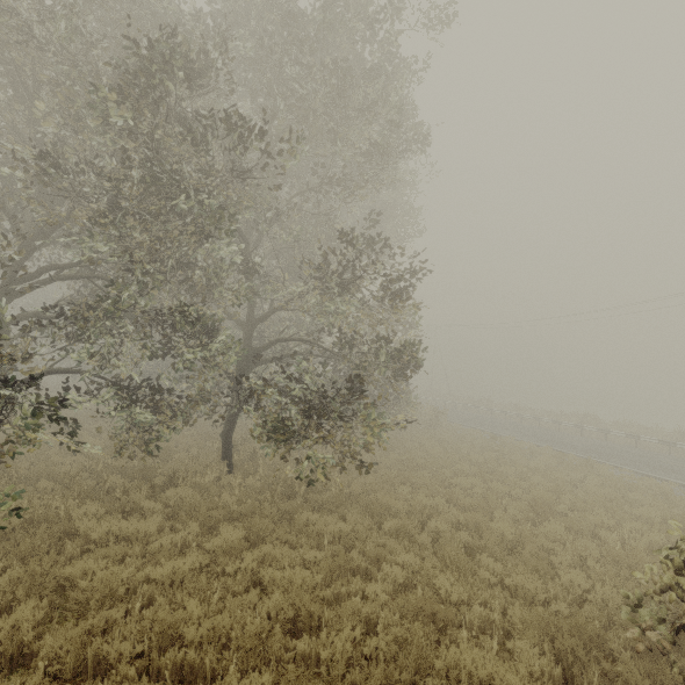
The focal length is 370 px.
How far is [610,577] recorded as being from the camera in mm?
7420

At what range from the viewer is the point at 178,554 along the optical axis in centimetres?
758

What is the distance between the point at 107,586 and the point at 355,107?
485 inches

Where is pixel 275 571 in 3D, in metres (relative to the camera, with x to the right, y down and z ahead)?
(-1.13, 3.86, 6.36)

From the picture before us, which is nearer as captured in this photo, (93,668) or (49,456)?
(93,668)

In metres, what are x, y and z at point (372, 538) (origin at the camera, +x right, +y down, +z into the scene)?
(0.62, 4.16, 8.04)

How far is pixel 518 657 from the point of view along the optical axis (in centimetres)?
525

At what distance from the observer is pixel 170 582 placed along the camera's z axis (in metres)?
6.26

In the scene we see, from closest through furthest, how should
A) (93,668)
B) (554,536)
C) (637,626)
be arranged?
(93,668) < (637,626) < (554,536)

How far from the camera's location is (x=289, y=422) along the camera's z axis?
10.3m

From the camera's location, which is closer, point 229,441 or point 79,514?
point 79,514

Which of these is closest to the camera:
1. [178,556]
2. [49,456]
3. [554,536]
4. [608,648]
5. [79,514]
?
[608,648]

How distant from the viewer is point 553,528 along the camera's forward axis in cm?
935

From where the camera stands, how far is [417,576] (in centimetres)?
693

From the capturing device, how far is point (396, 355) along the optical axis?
11548 millimetres

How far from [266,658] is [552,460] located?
53.1 ft

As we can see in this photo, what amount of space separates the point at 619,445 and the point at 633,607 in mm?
24692

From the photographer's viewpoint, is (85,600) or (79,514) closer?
(85,600)

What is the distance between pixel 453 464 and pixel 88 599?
536 inches

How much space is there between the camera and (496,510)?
36.1 ft

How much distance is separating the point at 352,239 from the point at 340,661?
8.10 metres

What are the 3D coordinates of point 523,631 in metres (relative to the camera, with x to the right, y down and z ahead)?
(2.69, 4.30, 5.71)
